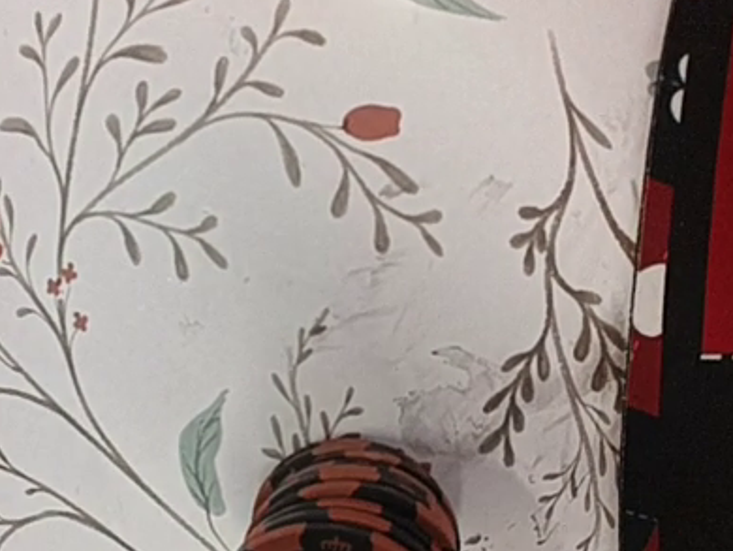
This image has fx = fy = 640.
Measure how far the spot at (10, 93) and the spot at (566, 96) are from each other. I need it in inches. 4.8 inches
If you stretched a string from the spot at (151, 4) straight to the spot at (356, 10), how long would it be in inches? 1.8 inches
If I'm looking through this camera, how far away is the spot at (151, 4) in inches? 5.0 inches
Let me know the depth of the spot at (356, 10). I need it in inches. 4.8 inches
